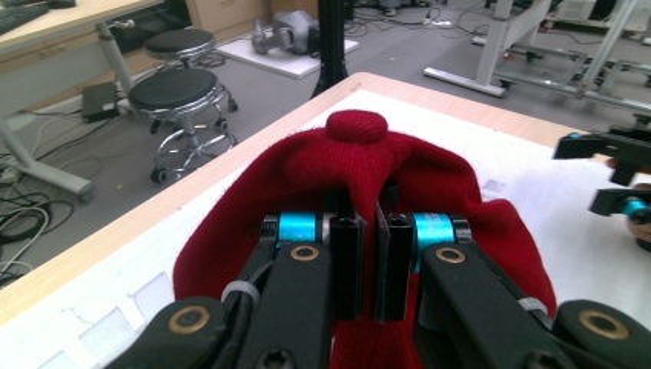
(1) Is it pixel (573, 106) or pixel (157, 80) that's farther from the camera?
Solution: Pixel (573, 106).
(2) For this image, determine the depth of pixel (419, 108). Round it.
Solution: Around 2 feet.
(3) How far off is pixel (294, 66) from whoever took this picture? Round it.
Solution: Around 7 feet.
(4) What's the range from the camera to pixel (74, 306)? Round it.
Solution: Around 1 foot.
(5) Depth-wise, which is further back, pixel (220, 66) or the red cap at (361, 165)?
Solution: Pixel (220, 66).
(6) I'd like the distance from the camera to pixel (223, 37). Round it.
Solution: Around 9 feet.
